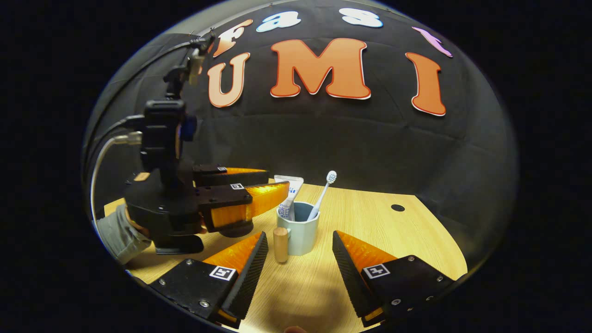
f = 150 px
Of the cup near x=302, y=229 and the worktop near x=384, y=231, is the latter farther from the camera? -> Yes
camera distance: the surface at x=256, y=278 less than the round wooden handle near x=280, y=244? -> Yes
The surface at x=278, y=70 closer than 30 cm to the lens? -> No
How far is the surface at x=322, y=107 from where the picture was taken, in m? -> ~0.447 m
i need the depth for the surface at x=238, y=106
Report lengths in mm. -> ~551 mm
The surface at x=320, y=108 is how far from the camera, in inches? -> ~17.8 in
